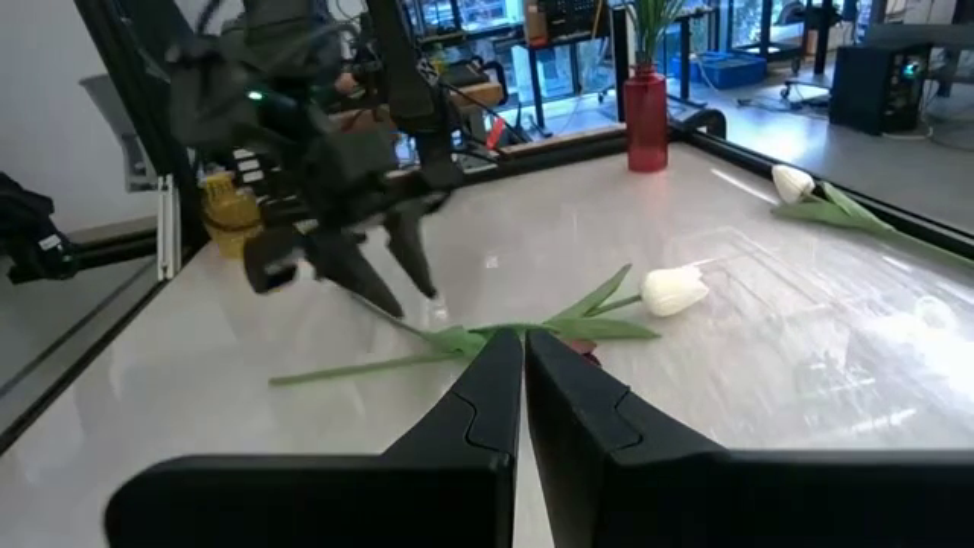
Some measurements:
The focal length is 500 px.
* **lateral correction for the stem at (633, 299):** right
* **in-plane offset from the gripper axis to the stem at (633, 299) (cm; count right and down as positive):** [10, 10]
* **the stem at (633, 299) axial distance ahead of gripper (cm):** 26
